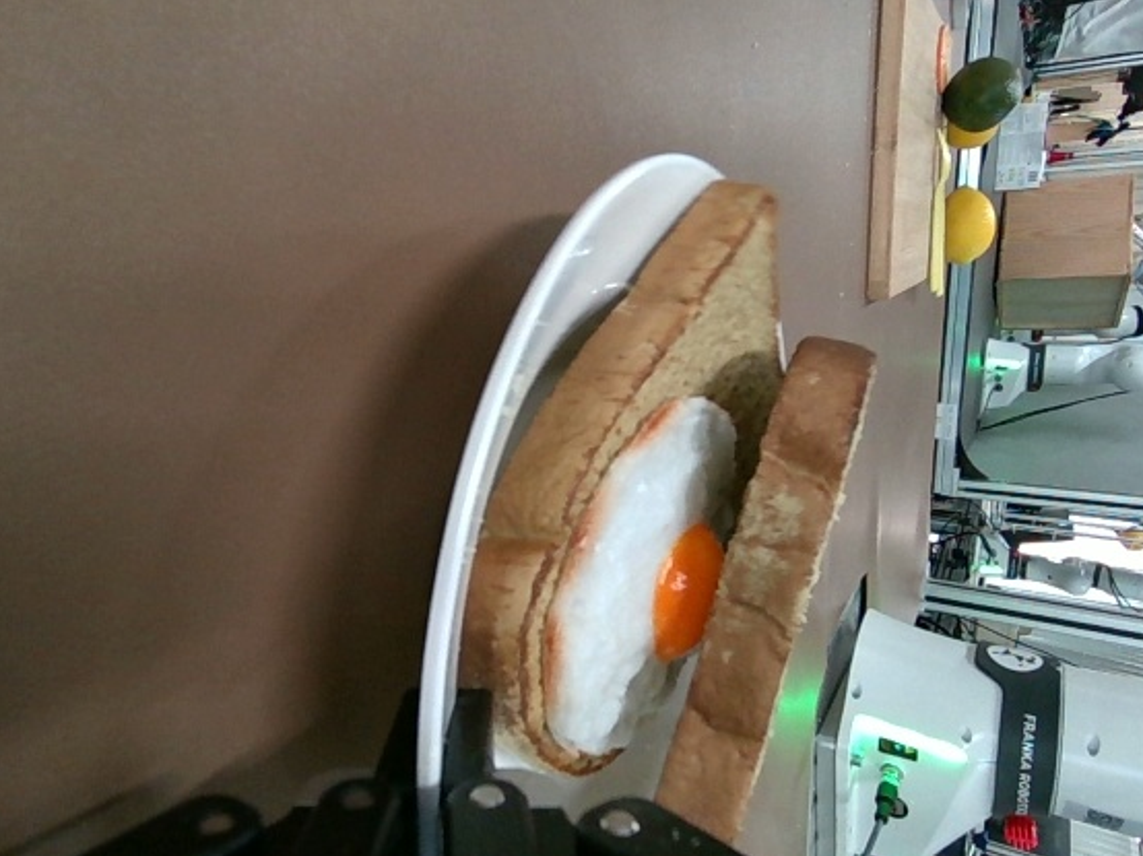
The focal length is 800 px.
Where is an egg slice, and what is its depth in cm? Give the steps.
Location: (636, 590)
Edges: (586, 751), (696, 396)
Size in pixels = √((696 − 586)² + (751 − 396)²) = 372 px
Real size ≈ 8.7 cm
Depth = focal length × real size / size in pixels = 800 × 8.7 / 372 = 18.7 cm
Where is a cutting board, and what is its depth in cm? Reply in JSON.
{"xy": [906, 114], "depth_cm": 60.2}
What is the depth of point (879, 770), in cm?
61.4
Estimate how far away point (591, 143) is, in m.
0.218
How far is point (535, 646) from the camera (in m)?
0.157
